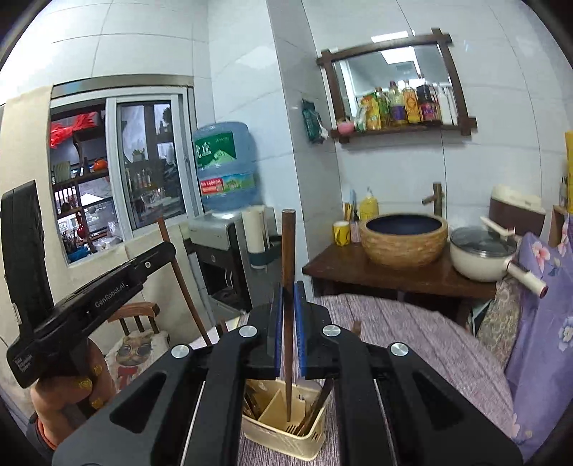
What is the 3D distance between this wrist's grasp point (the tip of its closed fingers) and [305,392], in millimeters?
191

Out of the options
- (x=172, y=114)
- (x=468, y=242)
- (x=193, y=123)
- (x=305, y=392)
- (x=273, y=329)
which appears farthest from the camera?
(x=193, y=123)

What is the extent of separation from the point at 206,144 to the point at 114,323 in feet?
2.819

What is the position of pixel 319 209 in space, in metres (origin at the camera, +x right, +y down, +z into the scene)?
(0.151, -0.106, 1.031)

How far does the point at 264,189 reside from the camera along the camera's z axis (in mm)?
1012

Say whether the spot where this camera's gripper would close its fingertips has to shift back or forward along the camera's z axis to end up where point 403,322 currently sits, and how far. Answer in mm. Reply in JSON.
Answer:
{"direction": "forward", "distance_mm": 351}

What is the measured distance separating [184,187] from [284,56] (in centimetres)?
81.1

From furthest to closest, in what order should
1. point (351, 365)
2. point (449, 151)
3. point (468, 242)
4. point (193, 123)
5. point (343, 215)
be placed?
point (343, 215)
point (193, 123)
point (449, 151)
point (468, 242)
point (351, 365)

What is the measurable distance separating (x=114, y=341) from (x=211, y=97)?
134.4 cm

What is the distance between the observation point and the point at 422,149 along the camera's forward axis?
861 millimetres

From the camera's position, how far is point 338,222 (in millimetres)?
1133

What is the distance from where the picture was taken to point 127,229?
0.795 m

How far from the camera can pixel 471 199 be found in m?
0.766

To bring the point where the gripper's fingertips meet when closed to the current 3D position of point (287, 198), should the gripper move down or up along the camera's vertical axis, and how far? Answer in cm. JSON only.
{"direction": "up", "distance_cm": 18.2}

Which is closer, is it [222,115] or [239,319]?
[239,319]

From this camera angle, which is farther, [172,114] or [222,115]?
[222,115]

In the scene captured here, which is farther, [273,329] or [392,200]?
[392,200]

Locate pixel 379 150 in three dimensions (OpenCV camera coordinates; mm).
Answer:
(469, -415, 1000)

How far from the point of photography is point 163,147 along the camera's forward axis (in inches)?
37.08

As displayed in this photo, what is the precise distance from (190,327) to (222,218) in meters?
0.639

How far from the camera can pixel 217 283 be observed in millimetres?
1060

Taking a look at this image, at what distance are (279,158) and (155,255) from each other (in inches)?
32.46

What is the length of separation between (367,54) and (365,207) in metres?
0.850

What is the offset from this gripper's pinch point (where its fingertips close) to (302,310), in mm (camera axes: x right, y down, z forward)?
(5, -2, -38)

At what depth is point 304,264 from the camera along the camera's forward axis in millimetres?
1005

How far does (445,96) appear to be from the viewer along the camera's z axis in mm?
645

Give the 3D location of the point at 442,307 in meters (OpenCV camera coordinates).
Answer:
(0.553, 0.270, 0.606)
